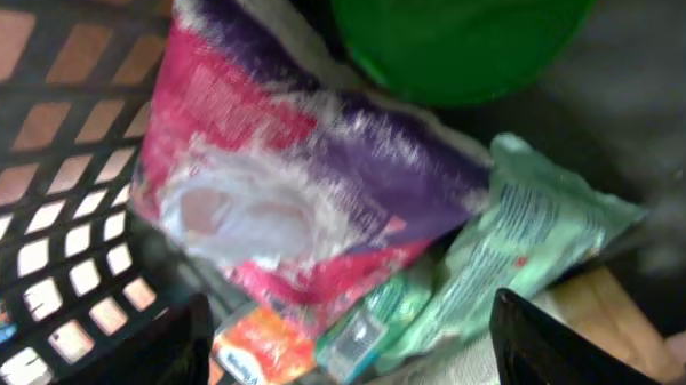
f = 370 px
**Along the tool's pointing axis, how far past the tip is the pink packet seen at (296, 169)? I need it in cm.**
The axial distance from the jaws to the pink packet seen at (296, 169) is 4.8 centimeters.

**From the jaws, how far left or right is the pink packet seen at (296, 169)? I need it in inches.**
For the fingers to line up with the pink packet seen at (296, 169), the hand should shift 0.8 inches to the left.

